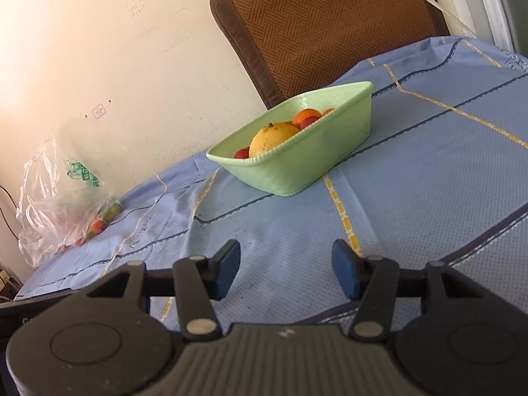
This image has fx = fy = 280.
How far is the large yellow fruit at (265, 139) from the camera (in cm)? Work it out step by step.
True size ~ 4.8 cm
Edge pixels: (249, 149), (290, 124)
Size in pixels = sqrt((290 - 249)**2 + (149 - 124)**2) = 48 px
Distance from the camera = focal length * true size / size in pixels = 280 * 4.8 / 48 = 28.0 cm
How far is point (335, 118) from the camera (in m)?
0.254
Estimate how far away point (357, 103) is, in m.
0.269
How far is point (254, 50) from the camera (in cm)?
44.9
